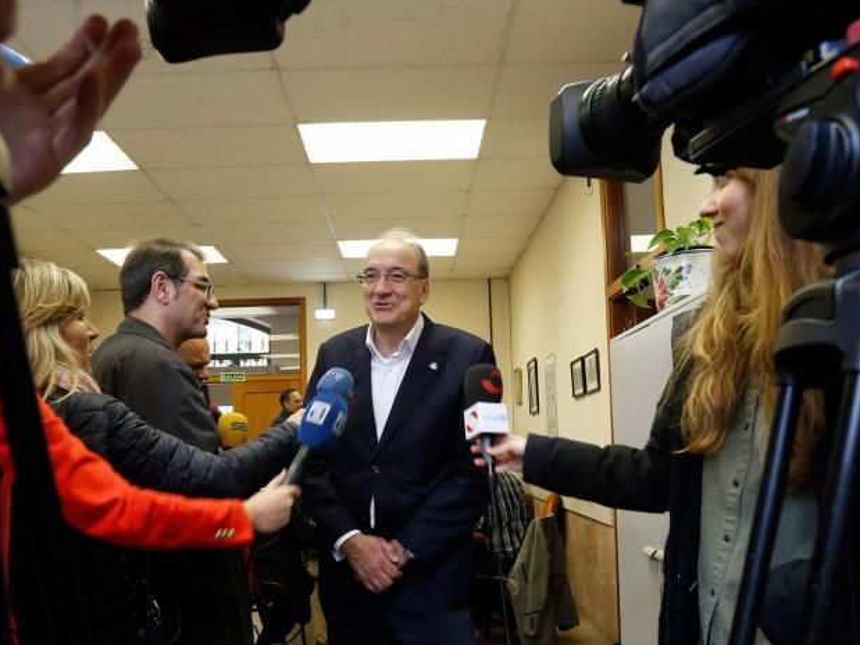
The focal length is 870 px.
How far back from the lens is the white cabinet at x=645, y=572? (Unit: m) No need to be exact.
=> Approximately 2.4m
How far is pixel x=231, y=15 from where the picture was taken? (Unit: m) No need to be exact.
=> Approximately 1.0m
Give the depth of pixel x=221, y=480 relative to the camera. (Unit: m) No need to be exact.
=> Approximately 2.0m
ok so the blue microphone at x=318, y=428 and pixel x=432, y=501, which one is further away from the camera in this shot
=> Pixel x=432, y=501
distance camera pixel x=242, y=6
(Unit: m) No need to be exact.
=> Approximately 1.0m
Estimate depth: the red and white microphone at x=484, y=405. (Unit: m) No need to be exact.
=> Approximately 1.9m
